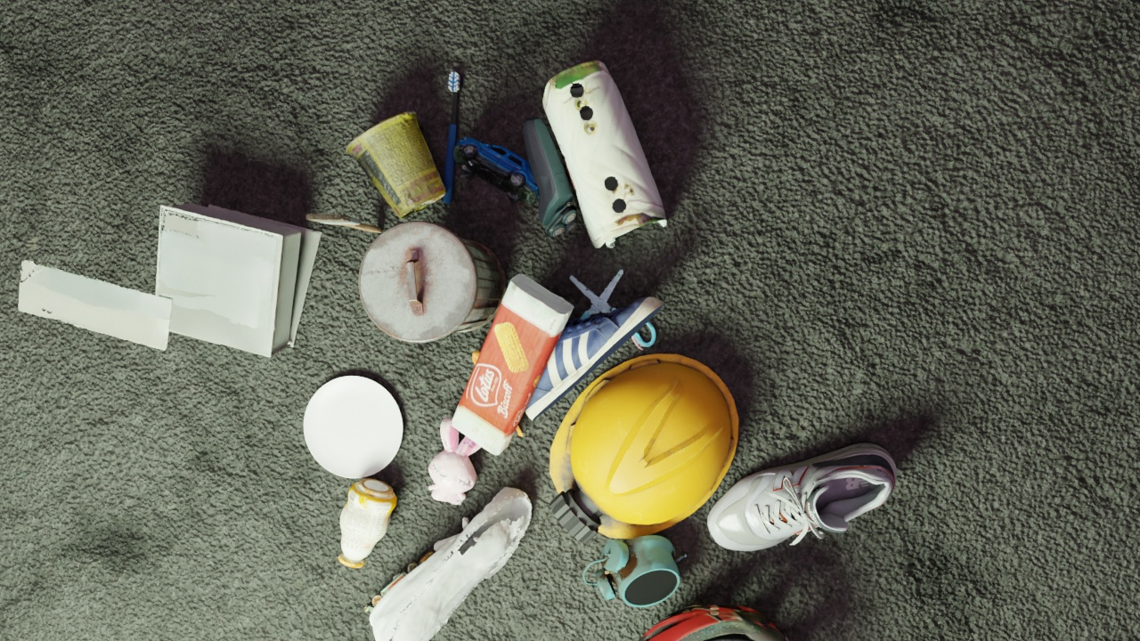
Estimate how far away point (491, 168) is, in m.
1.00
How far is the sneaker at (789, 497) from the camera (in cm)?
95.7
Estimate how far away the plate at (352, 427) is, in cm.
107.6
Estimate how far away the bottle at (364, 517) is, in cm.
105.3
